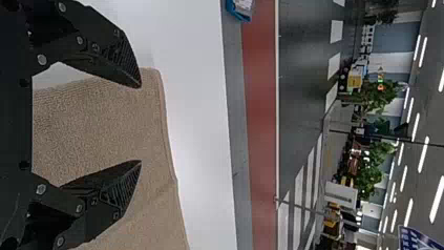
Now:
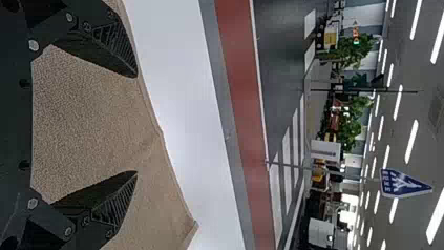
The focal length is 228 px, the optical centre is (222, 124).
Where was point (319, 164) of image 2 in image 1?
[333, 208]
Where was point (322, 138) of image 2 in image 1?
[338, 181]
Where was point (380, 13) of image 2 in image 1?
[407, 61]
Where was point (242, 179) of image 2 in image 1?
[249, 214]
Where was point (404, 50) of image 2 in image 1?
[432, 101]
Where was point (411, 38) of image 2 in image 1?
[440, 90]
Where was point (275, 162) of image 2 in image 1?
[285, 201]
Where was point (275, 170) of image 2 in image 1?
[285, 210]
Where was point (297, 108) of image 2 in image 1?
[314, 147]
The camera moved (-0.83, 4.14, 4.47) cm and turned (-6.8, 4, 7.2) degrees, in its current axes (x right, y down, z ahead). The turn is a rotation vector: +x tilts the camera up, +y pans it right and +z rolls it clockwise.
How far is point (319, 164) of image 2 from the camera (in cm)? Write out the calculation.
Same point in image 1: (333, 208)
Lens distortion: small
Without the rotation = (333, 208) rotated by (6.8, -4, -7.2) degrees = (318, 164)
Parallax in x = 318 - 319 = -1 px, too small to triangulate
Depth ≈ 824.7 cm
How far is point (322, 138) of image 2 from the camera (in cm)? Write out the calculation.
Same point in image 1: (338, 181)
Lens distortion: small
Without the rotation = (338, 181) rotated by (6.8, -4, -7.2) degrees = (321, 139)
Parallax in x = 321 - 322 = -1 px, too small to triangulate
Depth ≈ 937.9 cm
